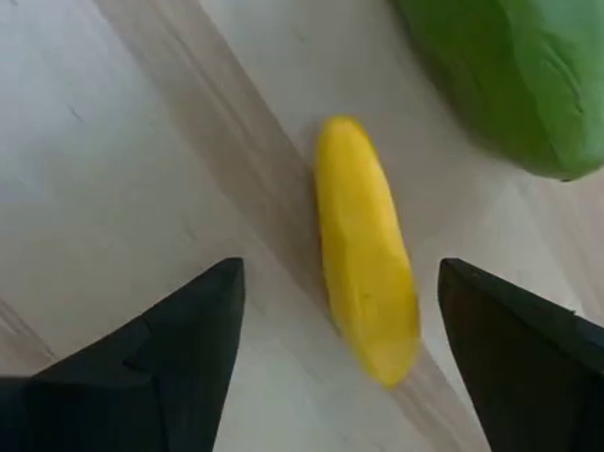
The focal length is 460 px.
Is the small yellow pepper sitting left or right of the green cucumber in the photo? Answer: left
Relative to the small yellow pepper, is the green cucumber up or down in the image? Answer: up
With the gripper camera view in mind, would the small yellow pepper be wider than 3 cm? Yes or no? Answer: no
